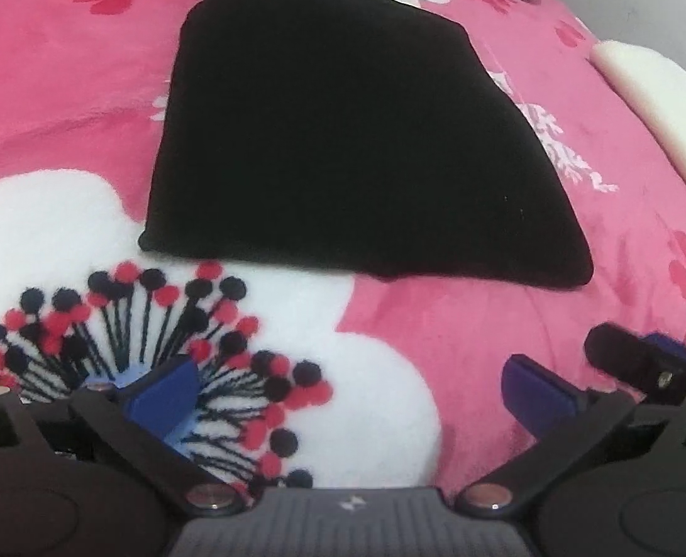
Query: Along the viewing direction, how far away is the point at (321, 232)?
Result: Its depth is about 20.5 centimetres.
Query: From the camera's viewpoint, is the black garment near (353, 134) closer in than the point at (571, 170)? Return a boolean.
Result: True
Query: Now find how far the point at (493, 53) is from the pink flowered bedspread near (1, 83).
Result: My estimate is 42.0 centimetres.
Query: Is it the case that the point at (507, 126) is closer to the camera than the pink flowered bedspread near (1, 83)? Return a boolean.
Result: False
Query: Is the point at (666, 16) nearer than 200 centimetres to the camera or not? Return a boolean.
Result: True
